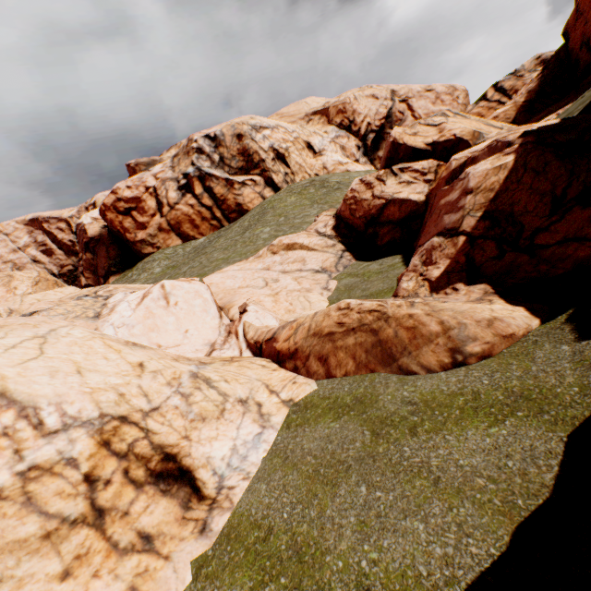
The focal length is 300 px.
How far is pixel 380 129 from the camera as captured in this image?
57.2 metres

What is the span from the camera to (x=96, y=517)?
4.75 metres

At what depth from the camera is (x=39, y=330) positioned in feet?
22.4

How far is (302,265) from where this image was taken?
56.5 ft

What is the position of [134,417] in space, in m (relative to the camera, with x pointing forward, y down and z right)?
(5.93, 2.45, -3.23)

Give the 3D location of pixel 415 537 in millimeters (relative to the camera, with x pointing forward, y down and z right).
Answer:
(3871, 3176, 1567)

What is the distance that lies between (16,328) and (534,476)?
9801 millimetres

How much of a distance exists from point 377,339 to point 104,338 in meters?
7.03

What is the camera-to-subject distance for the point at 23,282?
32594 mm

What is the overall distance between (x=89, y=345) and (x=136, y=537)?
4.10m

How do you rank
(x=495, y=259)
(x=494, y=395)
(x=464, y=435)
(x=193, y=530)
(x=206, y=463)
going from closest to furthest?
(x=464, y=435), (x=494, y=395), (x=193, y=530), (x=206, y=463), (x=495, y=259)

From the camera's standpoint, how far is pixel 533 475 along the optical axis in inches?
150

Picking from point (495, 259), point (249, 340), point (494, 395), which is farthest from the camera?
point (249, 340)

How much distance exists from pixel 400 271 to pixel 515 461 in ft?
31.7

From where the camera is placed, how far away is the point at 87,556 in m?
4.52

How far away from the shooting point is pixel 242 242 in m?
27.4

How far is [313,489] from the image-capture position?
5.21 metres

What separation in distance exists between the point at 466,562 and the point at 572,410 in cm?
260

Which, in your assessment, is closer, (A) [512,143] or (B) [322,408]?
(B) [322,408]

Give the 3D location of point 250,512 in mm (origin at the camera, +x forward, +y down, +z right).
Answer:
(5402, 3959, -819)

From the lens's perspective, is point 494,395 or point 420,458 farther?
point 494,395

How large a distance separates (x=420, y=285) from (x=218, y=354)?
730cm

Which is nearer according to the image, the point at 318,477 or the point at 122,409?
the point at 318,477
